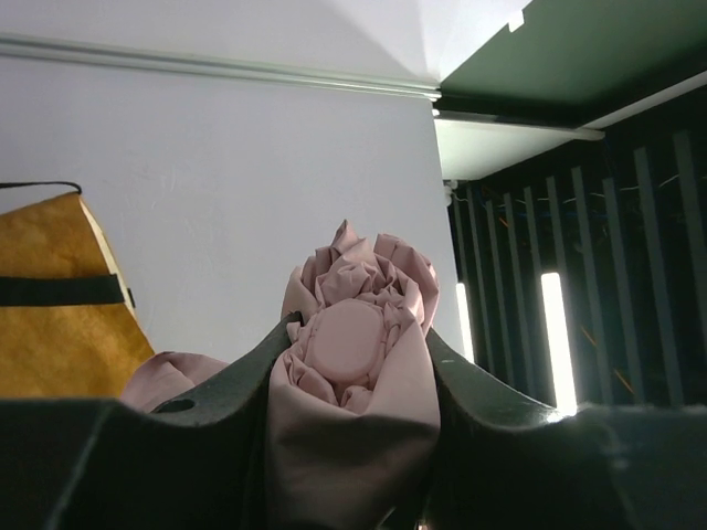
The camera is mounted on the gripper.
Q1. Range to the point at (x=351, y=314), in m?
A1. 0.111 m.

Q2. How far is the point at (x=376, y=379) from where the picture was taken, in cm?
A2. 10.0 cm.

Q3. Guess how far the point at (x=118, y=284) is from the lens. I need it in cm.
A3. 43.4 cm.

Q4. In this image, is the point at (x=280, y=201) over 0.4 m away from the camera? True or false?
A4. True.

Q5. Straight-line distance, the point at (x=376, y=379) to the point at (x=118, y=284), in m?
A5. 0.415 m.

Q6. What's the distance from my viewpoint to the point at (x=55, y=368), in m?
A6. 0.427 m.

